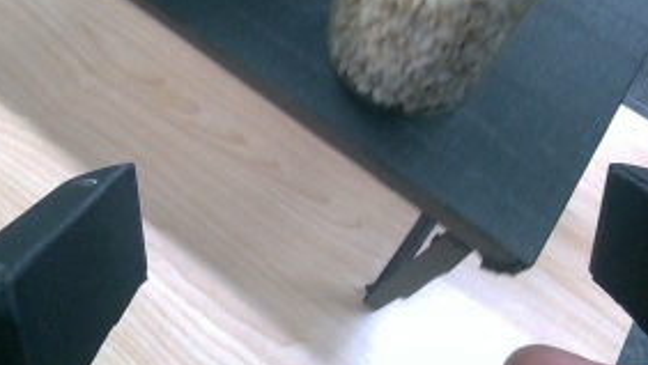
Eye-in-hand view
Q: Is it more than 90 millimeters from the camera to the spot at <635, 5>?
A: Yep.
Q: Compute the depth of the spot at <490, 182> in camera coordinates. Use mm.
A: 170 millimeters.
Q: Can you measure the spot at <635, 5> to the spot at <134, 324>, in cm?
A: 33.5 centimeters.
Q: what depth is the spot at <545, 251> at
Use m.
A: 0.382 meters.
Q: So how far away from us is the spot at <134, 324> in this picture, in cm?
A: 33.8 centimeters.
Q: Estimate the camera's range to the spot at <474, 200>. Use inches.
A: 6.6 inches.
